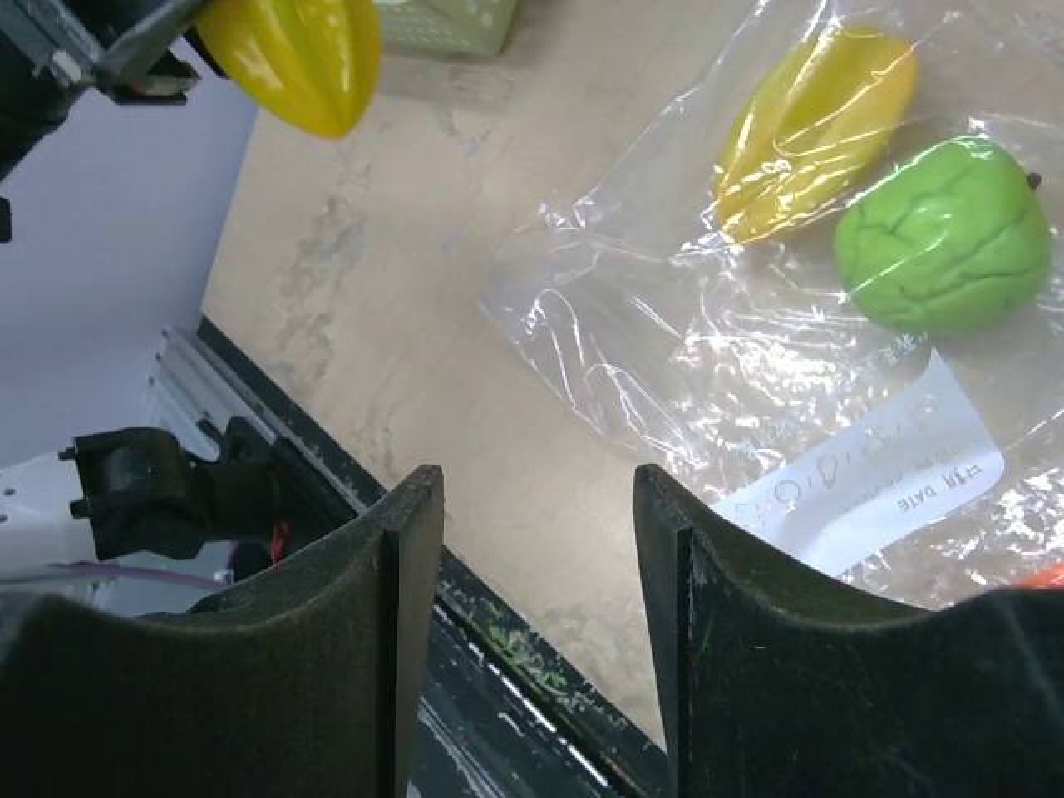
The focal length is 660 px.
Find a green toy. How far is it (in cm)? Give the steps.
Pixel: (946, 233)
Edges: (903, 165), (984, 327)
Apparent span = sqrt((984 - 903)**2 + (327 - 165)**2) = 181 px
Real span ~ 6.3 cm
Depth = focal length * real span / apparent span = 660 * 6.3 / 181 = 23.0 cm
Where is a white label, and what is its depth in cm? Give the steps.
Pixel: (865, 482)
Edges: (831, 438), (901, 537)
Apparent span = sqrt((901 - 831)**2 + (537 - 438)**2) = 121 px
Real span ~ 4.2 cm
Depth = focal length * real span / apparent span = 660 * 4.2 / 121 = 22.9 cm
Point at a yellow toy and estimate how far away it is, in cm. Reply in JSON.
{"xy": [815, 125], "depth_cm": 25.3}
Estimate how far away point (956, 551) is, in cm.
25.8
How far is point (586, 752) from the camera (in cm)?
35.8
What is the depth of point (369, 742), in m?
0.09
